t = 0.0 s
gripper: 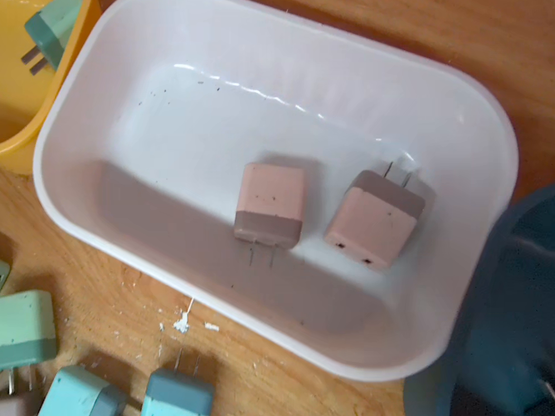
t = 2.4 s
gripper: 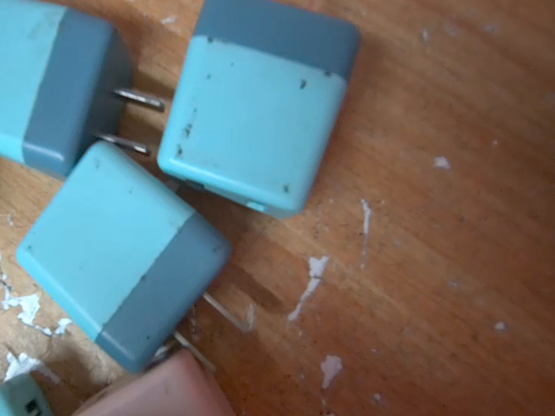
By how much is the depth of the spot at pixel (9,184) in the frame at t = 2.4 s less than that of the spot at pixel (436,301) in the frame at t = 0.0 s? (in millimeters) 116 millimeters.
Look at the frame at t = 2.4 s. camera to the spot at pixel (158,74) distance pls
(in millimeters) Approx. 122 millimeters.
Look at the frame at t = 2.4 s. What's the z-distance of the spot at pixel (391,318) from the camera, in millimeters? Approx. 124 millimeters.
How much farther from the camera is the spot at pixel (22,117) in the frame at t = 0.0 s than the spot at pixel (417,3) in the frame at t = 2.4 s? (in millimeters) 133 millimeters.
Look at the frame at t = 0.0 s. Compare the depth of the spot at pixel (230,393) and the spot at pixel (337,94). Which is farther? The spot at pixel (337,94).
